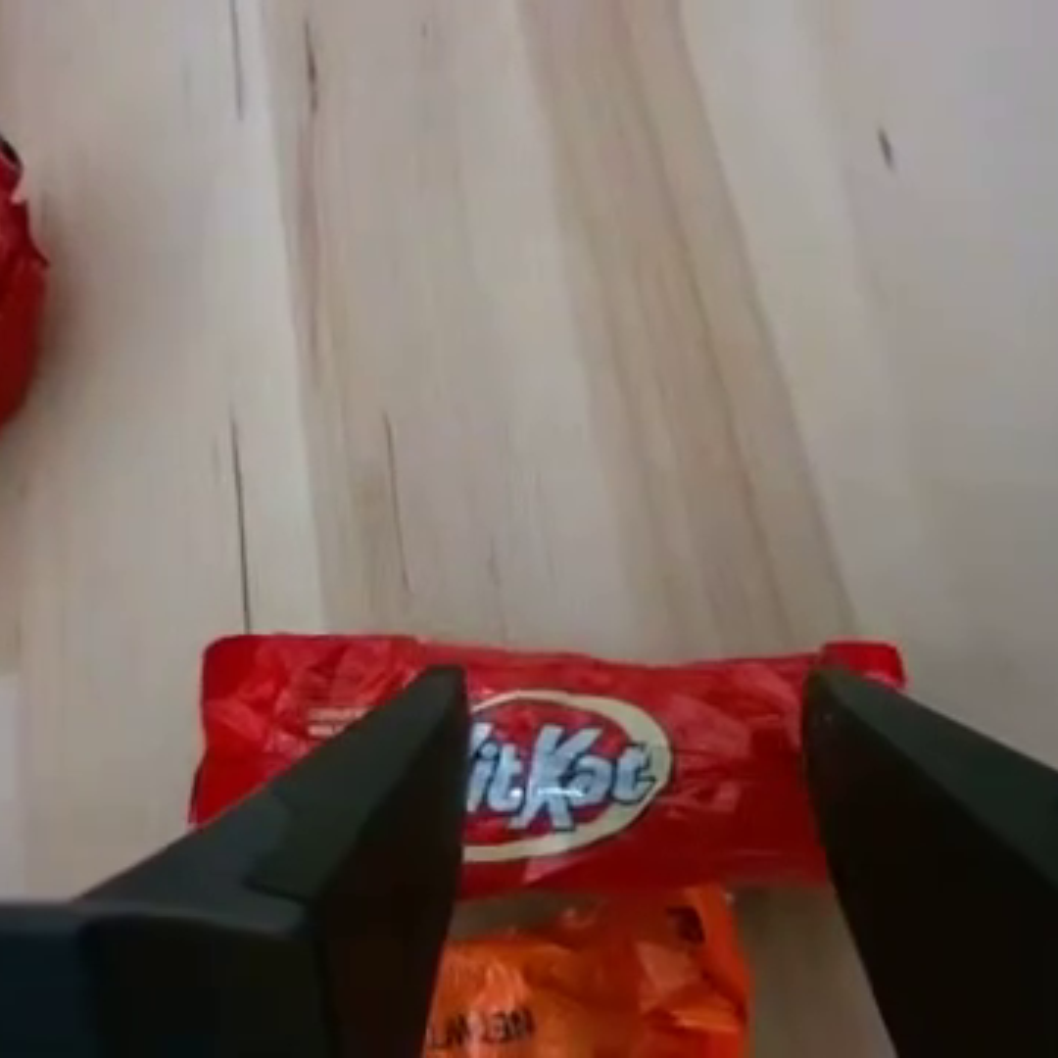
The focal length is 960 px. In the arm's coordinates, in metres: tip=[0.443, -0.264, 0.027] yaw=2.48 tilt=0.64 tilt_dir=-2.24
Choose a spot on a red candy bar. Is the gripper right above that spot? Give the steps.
Red candy bar: pixel (545, 771)
Going straight down, the gripper lands at: (635, 709)
Error right in the picture: about -0.012 m
Error up in the picture: about -0.008 m
Picture right, in the arm's axes = (cos(yaw), sin(yaw)) = (cos(2.48), sin(2.48)) = (-0.789, 0.614)
Picture up, in the arm's axes = (-sin(yaw), cos(yaw)) = (-0.614, -0.789)
Move = error right * picture right + error up * picture up = -0.012 * (-0.789, 0.614) + (-0.008) * (-0.614, -0.789) = (0.014, -0.001) m
New position = tip + move = (0.443, -0.264) + (0.014, -0.001) = (0.457, -0.265) m
Length of the move = sqrt(0.014^2 + (-0.001)^2) = 0.014 m
Lined up (within 0.02 m)? 0.014 < 0.02, so yes
